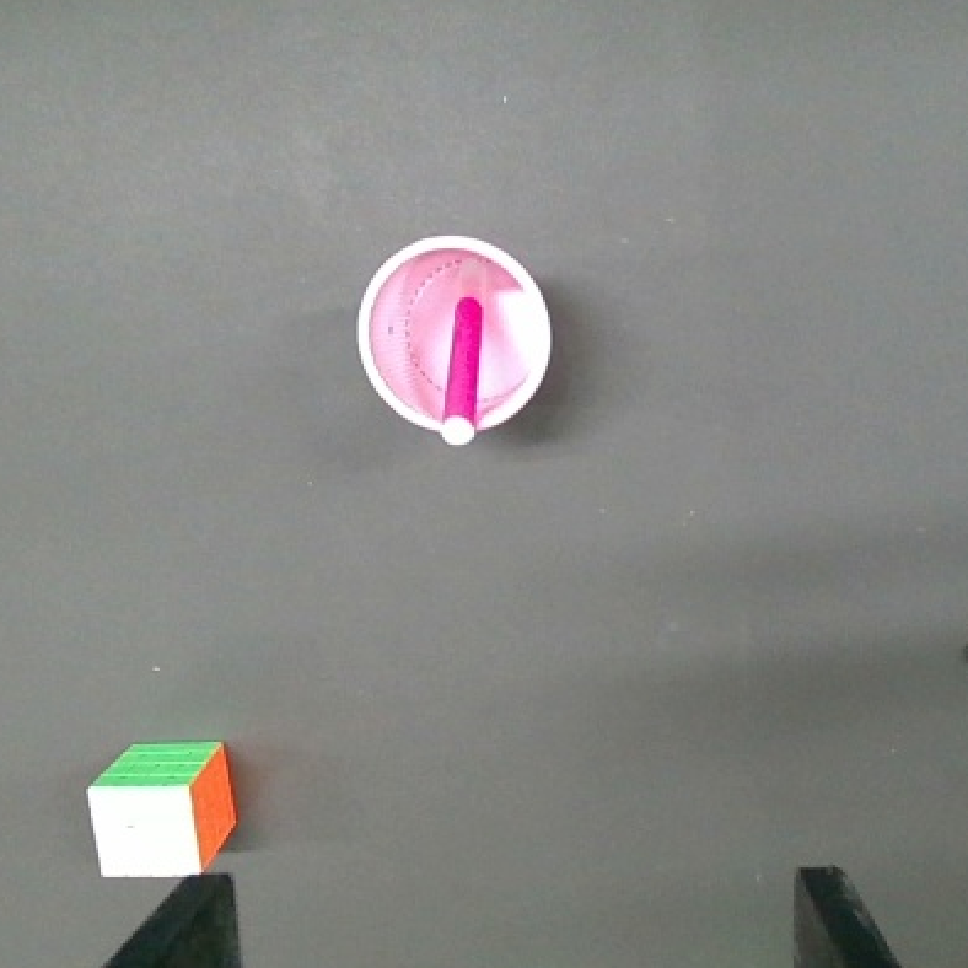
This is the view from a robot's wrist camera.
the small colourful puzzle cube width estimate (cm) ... 8.4
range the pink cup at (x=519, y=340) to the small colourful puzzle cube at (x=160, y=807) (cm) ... 34.1
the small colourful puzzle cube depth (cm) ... 55.5
